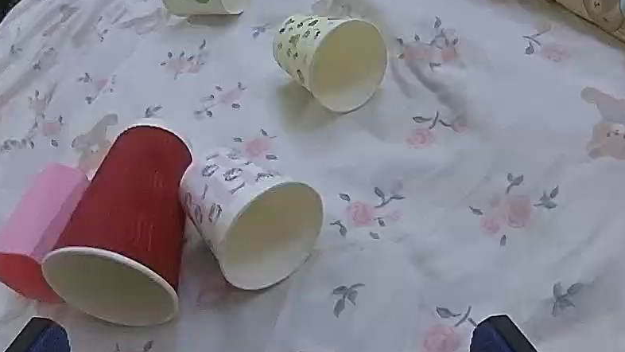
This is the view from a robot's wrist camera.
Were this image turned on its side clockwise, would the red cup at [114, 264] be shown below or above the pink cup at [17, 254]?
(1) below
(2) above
(1) below
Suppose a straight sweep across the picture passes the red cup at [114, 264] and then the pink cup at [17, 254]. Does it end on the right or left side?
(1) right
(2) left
(2) left
